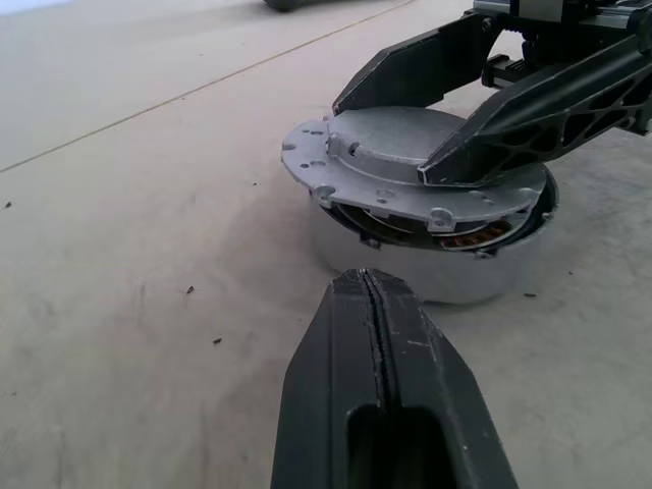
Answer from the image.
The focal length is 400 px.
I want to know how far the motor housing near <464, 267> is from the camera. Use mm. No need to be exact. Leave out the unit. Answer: 126
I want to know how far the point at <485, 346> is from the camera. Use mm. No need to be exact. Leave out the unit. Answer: 134
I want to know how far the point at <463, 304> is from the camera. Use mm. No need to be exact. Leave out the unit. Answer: 143
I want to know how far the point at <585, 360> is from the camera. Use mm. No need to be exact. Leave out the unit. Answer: 130
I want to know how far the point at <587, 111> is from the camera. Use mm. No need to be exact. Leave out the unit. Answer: 110
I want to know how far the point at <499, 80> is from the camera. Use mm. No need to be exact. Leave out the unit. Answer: 171
